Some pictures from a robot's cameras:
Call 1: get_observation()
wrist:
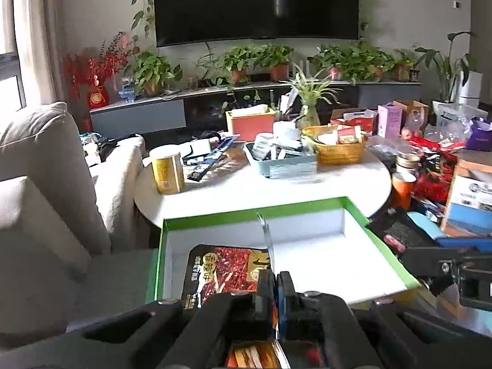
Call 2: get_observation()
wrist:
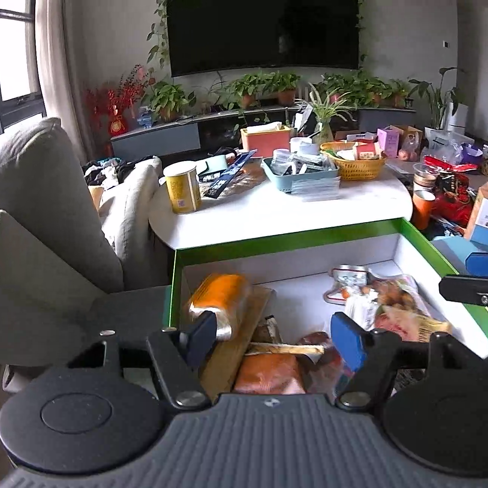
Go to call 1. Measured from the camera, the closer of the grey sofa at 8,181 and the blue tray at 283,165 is the grey sofa.
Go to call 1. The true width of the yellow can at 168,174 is 0.080 metres.
